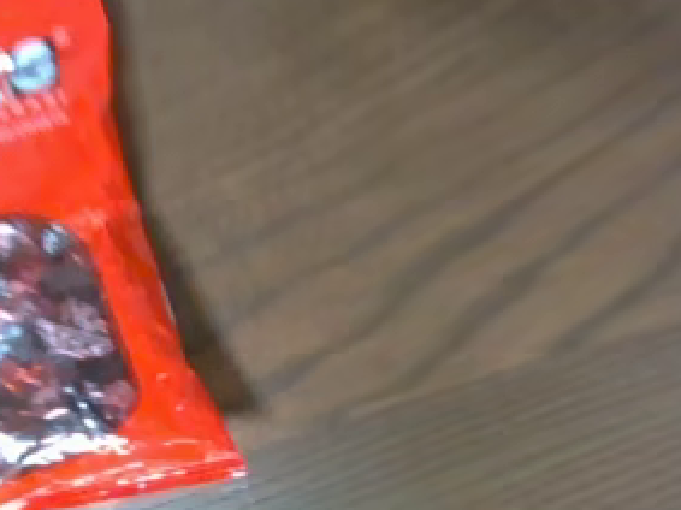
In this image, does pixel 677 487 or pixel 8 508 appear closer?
pixel 8 508

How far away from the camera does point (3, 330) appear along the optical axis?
0.708ft

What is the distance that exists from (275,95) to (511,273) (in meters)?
0.093

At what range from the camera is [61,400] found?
0.216 meters

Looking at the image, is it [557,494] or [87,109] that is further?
[557,494]

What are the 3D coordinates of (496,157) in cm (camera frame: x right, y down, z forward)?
(4.7, -3.0, 26.1)

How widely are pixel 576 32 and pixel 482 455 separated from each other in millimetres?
135

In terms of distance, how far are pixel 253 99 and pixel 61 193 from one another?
7.0cm

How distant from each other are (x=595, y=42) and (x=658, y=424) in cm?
12.0

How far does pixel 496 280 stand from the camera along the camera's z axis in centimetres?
25.9

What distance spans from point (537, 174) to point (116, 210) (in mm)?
131

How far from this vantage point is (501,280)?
25.9cm

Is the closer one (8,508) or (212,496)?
(8,508)

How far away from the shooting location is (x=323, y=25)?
0.258 m

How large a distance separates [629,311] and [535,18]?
9.5cm

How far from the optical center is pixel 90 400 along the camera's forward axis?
0.711ft

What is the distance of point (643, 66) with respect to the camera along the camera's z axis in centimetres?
26.6

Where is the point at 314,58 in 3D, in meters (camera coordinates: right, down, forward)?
(-0.010, -0.062, 0.257)

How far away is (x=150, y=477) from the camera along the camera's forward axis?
0.726ft

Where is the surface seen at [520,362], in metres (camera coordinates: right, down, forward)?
(0.055, 0.034, 0.259)

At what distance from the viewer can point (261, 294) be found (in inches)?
9.93
